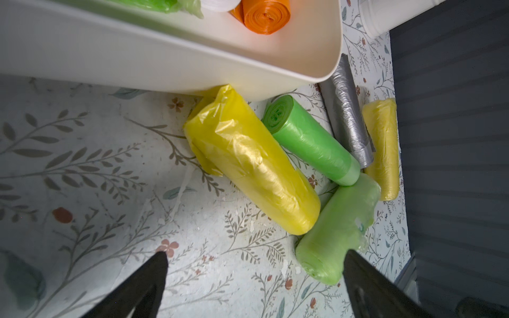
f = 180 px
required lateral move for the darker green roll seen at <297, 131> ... right
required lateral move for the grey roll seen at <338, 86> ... right
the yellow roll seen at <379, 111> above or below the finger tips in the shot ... above
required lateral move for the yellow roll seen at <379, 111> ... right
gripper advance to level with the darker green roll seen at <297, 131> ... 10 centimeters
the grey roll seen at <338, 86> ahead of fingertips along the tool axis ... 18 centimeters
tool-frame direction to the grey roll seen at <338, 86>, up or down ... up
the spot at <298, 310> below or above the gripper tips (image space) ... below
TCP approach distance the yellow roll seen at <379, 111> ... 23 centimeters
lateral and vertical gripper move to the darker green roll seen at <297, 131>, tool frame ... right by 4 centimeters; up by 3 centimeters
